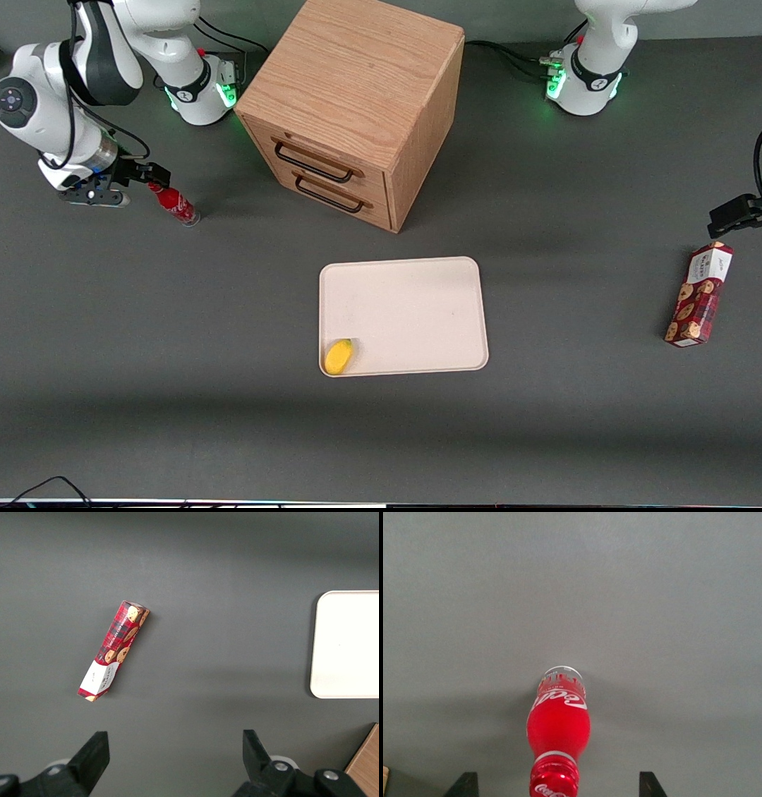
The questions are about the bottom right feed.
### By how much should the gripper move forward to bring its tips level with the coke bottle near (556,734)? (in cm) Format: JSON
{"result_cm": 3.7}

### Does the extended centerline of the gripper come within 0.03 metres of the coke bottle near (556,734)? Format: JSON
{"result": true}

